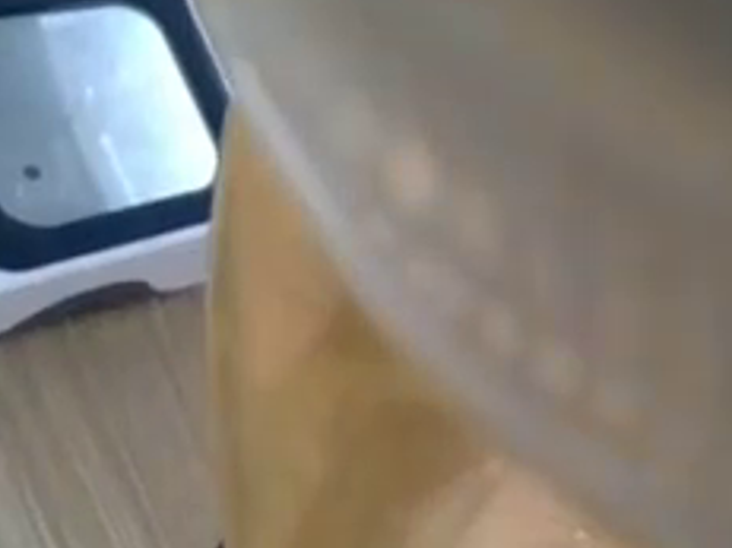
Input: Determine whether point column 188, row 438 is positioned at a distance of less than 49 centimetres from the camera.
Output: yes
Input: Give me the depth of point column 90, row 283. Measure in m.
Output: I'd say 0.337 metres.
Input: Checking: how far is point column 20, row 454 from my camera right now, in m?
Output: Depth: 0.355 metres.
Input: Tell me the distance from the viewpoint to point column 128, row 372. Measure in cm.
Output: Maybe 38.3 centimetres.
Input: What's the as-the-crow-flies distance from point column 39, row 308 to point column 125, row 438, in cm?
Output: ~5.8 centimetres
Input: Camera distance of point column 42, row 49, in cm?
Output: I'd estimate 34.2 centimetres.
